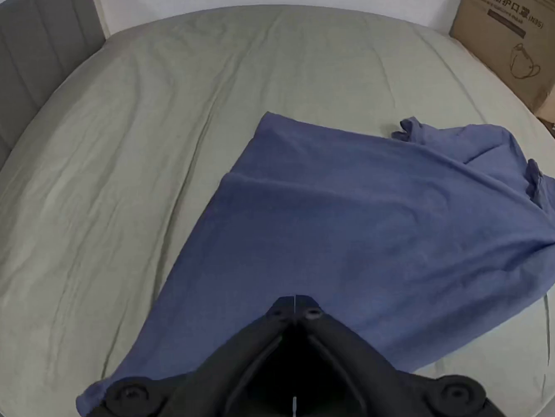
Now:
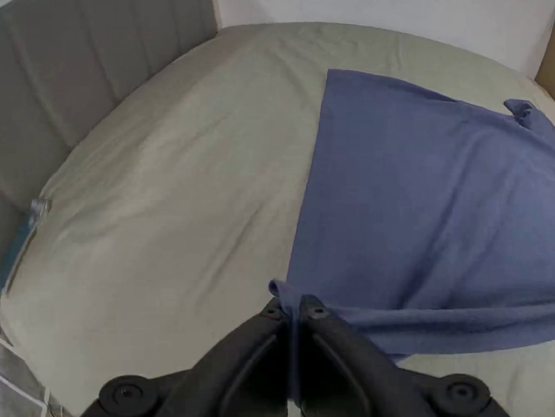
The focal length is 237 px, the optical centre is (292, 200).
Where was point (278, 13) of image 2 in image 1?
[161, 10]
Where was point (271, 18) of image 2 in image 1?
[155, 15]
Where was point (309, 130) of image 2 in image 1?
[133, 154]
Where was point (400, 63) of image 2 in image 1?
[264, 42]
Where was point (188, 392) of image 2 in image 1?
on the gripper
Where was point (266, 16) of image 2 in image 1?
[150, 15]
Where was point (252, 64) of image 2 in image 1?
[112, 81]
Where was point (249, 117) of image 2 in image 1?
[91, 150]
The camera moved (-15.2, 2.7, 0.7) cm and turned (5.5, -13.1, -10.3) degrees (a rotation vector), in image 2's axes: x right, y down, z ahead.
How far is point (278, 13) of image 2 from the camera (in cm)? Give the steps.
Same point in image 1: (161, 10)
Lens distortion: too large to triangulate
Estimated depth ~ 75.8 cm
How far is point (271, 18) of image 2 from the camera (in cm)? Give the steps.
Same point in image 1: (155, 15)
Lens distortion: too large to triangulate
Estimated depth ~ 77.6 cm
